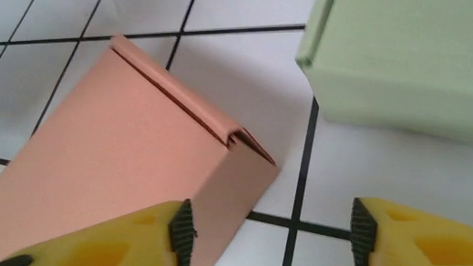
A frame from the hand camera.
Find the offset of the closed green box at 447,18 from the fingertip point, expressed in the gripper frame. Answer in cm. Answer in a sentence. Answer: Shift 6 cm right, 4 cm up and 5 cm forward.
Along the approach direction, how far is the pink paper box at 128,155 past the fingertips in cm? Tell me briefly. Answer: 5 cm.
From the wrist camera view, is the pink paper box at 128,155 on the gripper's left side? Answer: Yes
